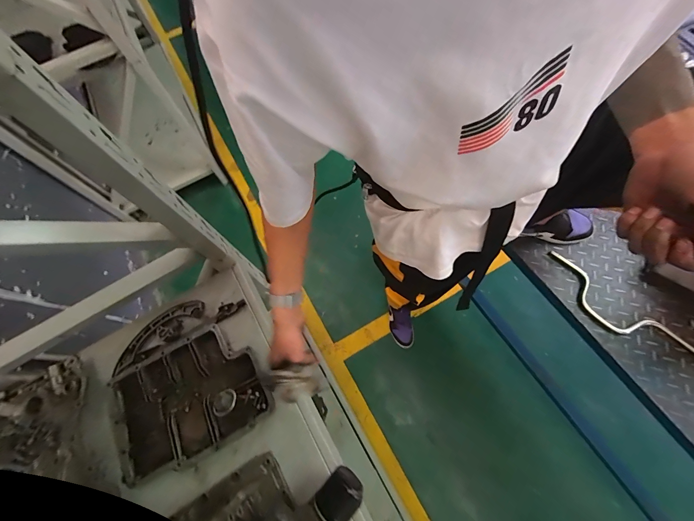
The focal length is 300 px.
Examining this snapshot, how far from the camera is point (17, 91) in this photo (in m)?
0.335

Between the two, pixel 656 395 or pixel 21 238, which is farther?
pixel 656 395

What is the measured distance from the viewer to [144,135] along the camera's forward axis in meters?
2.006

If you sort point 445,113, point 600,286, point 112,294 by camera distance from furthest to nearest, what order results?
point 600,286
point 112,294
point 445,113

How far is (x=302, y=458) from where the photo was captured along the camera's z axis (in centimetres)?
61.2

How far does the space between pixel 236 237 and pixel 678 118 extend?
1.915 metres

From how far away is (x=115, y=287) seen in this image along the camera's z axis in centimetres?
68.7

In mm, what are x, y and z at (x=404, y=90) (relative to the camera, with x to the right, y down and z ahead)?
(36, -107, 191)

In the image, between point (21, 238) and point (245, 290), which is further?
point (245, 290)

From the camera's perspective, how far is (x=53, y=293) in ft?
2.296

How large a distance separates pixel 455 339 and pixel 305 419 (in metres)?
0.932

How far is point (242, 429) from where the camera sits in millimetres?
623

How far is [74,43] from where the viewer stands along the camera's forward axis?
3.899 ft

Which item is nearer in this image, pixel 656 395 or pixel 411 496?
pixel 656 395

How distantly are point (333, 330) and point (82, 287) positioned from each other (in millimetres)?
963

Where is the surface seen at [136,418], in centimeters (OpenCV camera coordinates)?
(-45.5, 34.1, 65.5)

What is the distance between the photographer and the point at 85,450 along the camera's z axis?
0.624m

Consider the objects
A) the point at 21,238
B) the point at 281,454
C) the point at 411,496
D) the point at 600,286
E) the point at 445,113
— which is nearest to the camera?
the point at 445,113

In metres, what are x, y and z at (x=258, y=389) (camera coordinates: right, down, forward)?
(-0.191, 0.278, 0.652)

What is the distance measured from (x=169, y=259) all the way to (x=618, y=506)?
6.077 ft

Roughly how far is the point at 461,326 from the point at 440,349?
5.70 inches

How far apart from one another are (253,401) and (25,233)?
484 millimetres

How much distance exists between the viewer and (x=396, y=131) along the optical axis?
22.4 centimetres
